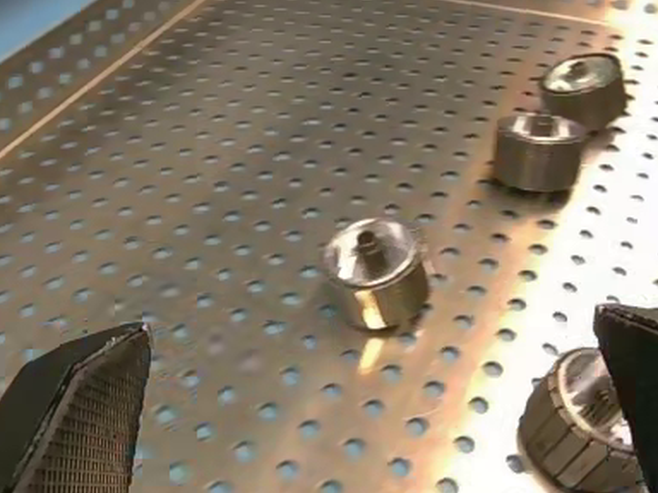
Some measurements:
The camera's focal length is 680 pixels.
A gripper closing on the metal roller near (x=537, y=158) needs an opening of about 34 mm.
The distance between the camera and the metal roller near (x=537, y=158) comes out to 264 mm.
